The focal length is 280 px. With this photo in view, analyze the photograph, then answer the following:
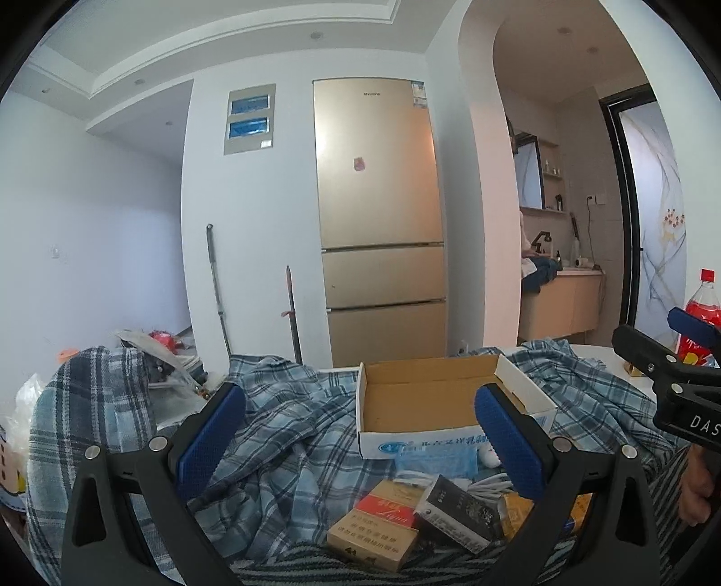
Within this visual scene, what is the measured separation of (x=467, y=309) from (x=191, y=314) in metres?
1.703

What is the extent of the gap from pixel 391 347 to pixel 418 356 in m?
0.135

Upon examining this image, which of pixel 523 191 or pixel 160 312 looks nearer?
pixel 523 191

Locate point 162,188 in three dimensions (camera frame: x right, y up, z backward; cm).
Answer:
(-245.5, 143.6, -257.8)

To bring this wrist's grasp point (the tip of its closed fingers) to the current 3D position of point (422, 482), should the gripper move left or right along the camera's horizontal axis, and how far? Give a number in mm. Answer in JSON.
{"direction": "right", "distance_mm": 53}

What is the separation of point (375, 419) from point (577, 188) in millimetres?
2356

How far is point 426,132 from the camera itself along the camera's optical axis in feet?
3.403

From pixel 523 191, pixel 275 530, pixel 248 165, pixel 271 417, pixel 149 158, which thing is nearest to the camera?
pixel 275 530

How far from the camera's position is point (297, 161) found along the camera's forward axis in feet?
4.823

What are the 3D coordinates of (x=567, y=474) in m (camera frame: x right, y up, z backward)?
(0.055, -0.045, -0.047)

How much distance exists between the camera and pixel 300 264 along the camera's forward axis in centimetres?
158.8

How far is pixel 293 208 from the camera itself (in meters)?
1.523

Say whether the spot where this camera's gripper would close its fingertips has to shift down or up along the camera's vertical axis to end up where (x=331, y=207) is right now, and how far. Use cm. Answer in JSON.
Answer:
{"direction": "up", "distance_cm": 42.4}

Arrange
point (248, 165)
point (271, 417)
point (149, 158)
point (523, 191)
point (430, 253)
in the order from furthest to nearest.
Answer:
point (149, 158)
point (523, 191)
point (248, 165)
point (430, 253)
point (271, 417)

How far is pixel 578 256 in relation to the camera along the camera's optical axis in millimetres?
1585

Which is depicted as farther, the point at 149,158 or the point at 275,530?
the point at 149,158

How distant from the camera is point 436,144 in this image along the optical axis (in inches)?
61.56

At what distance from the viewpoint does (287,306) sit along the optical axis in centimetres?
162.3

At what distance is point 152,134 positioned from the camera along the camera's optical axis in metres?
1.865

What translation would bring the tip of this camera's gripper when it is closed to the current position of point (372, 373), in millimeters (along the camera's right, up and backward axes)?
(20, -75, -304)

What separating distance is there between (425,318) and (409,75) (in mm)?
1675

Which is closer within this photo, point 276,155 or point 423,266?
point 423,266

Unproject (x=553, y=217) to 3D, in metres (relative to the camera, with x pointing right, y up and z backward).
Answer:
(1.474, 0.662, -1.669)

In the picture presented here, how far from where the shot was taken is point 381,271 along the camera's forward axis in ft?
3.708

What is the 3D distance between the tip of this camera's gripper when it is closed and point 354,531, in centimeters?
12.5

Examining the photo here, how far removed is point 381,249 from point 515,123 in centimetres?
161.0

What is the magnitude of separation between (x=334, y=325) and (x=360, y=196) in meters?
0.542
